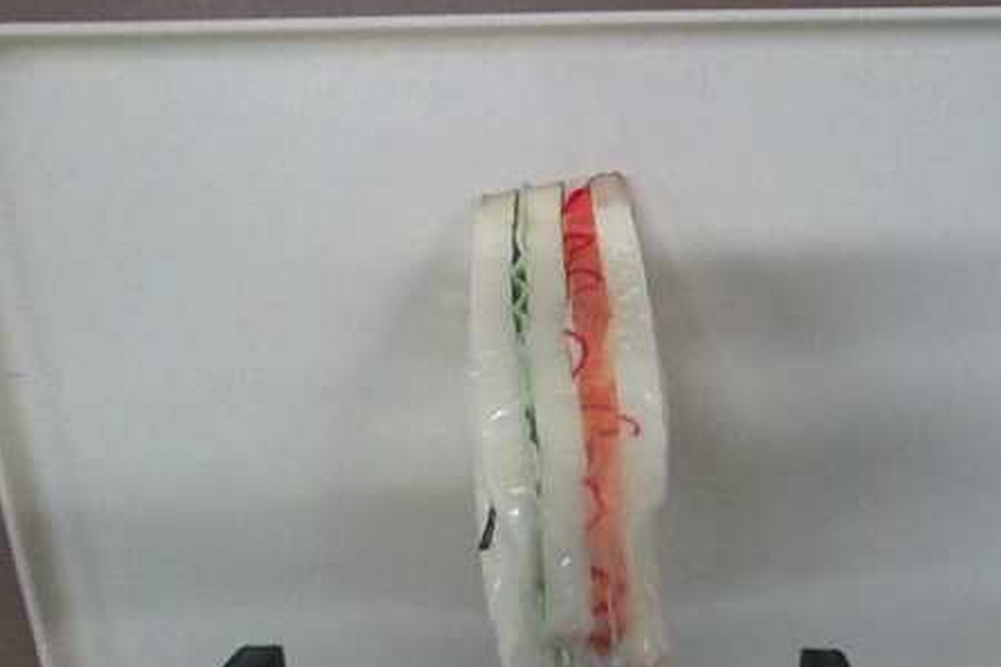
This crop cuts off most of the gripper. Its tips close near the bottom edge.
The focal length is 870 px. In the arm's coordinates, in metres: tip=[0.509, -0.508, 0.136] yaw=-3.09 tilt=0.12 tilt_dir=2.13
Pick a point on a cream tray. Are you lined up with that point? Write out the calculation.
Cream tray: at (160, 279)
Where the gripper would land: (551, 518)
Error right in the image ≈ -0.120 m
Error up in the image ≈ 0.054 m
Image right, in the arm's axes = (cos(yaw), sin(yaw)) = (cos(-3.09), sin(-3.09)) = (-0.999, -0.052)
Image up, in the arm's axes = (-sin(yaw), cos(yaw)) = (0.052, -0.999)
Move = error right · image right + error up · image up = -0.120 · (-0.999, -0.052) + 0.054 · (0.052, -0.999) = (0.123, -0.048) m
Goal = tip + move = (0.509, -0.508) + (0.123, -0.048) = (0.632, -0.556) m
Distance to move = √(0.123² + (-0.048)²) = 0.132 m
Lined up (within 0.02 m)? 0.132 ≥ 0.02, so no
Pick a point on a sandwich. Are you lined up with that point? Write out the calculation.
Sandwich: at (566, 436)
Where the gripper would land: (551, 518)
Error right in the image ≈ 0.005 m
Error up in the image ≈ 0.021 m
Image right, in the arm's axes = (cos(yaw), sin(yaw)) = (cos(-3.09), sin(-3.09)) = (-0.999, -0.052)
Image up, in the arm's axes = (-sin(yaw), cos(yaw)) = (0.052, -0.999)
Move = error right · image right + error up · image up = 0.005 · (-0.999, -0.052) + 0.021 · (0.052, -0.999) = (-0.004, -0.021) m
Goal = tip + move = (0.509, -0.508) + (-0.004, -0.021) = (0.505, -0.529) m
Distance to move = √((-0.004)² + (-0.021)²) = 0.021 m
Lined up (within 0.02 m)? 0.021 ≥ 0.02, so no
